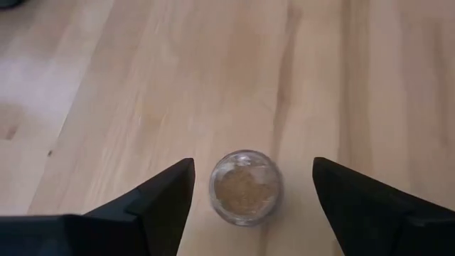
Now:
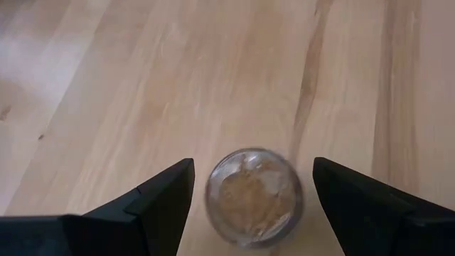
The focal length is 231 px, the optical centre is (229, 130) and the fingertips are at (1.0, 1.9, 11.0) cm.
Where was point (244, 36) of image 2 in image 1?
[227, 53]
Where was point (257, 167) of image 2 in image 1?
[248, 164]
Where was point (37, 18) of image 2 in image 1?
[35, 41]
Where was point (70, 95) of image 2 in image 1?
[73, 114]
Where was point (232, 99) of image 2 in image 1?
[220, 108]
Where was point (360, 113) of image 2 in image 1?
[326, 117]
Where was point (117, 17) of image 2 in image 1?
[112, 40]
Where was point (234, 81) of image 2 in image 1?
[221, 92]
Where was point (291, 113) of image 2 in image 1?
[270, 118]
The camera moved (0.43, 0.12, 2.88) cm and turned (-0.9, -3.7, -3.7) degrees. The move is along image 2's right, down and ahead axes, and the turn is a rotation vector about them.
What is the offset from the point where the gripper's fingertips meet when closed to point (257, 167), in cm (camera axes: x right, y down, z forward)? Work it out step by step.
Match in image 1: (248, 164)
Lens distortion: small
With the camera's turn undone = (248, 164) rotated by (0.9, 3.7, 3.7) degrees = (261, 162)
Parallax in y = 162 − 167 = -5 px, too small to triangulate
Estimated depth ≈ 10.9 cm
Right of the camera = (x − centre x) × depth ÷ focal length = (257 − 229) × 10.9 ÷ 231 = 1.3 cm
Down from the camera = (y − centre y) × depth ÷ focal length = (167 − 130) × 10.9 ÷ 231 = 1.7 cm
From the fingertips = (right, down, depth) − fingertips = (1.3, 1.7, 10.9) − (1.0, 1.9, 11.0) = (0.3, -0.2, -0.1) cm
Between the fingers? yes
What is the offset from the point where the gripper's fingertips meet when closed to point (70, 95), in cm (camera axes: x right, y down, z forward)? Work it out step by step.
Match in image 1: (73, 114)
Lens distortion: small
With the camera's turn undone = (73, 114) rotated by (0.9, 3.7, 3.7) degrees = (95, 102)
Parallax in x = 95 − 70 = 25 px
Pixels from centre = 95 − 229 = -134 px
Depth = (focal length × move right − pixels from centre × move ahead) ÷ parallax = (231 × 0.43 − (-134) × 2.88) ÷ 25 = (99.33 − (-385.92)) ÷ 25 = 485.25 ÷ 25 = 19.4 cm
Right of the camera ≈ -13.5 cm
Down from the camera ≈ -2.9 cm
From the fingertips = (right, down, depth) − fingertips = (-13.5, -2.9, 19.4) − (1.0, 1.9, 11.0) = (-14.5, -4.8, 8.4) cm
Between the fingers? no
